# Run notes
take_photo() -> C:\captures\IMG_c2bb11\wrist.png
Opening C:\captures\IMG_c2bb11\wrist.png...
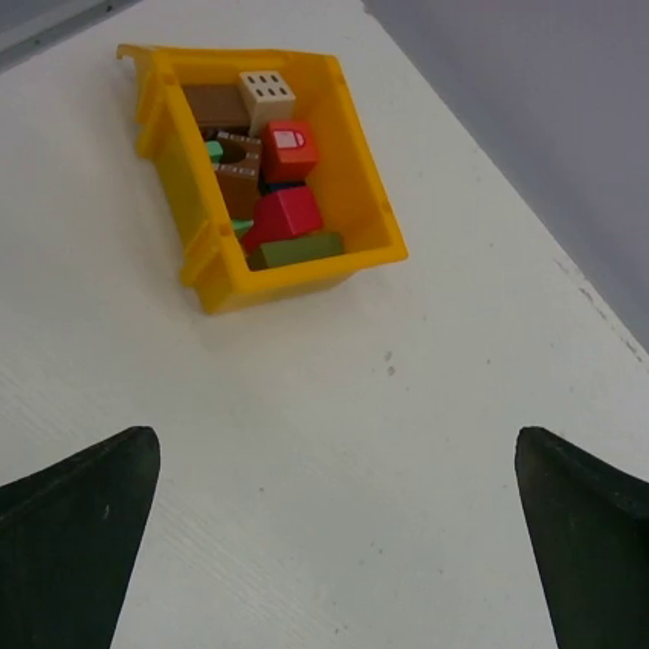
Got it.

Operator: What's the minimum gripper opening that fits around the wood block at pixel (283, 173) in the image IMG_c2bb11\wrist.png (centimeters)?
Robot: 3.7 cm
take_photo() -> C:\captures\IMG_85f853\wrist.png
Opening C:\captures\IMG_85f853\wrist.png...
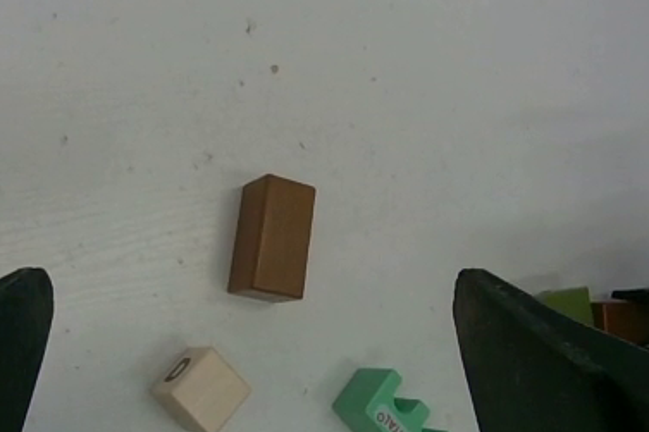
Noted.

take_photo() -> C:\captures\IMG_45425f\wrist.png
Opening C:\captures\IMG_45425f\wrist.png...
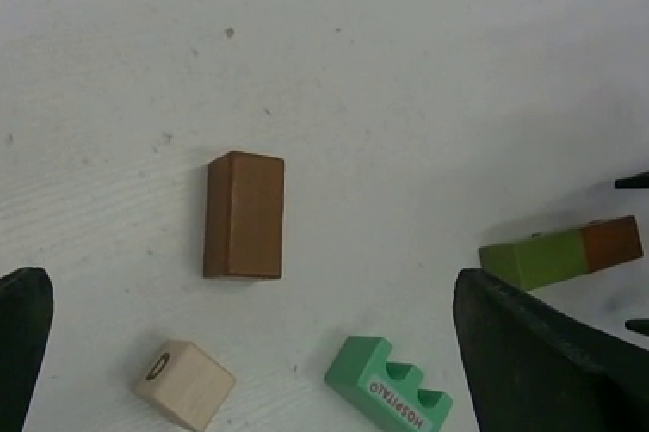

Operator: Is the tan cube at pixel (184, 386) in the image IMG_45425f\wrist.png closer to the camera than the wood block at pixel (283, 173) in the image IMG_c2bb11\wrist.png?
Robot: yes
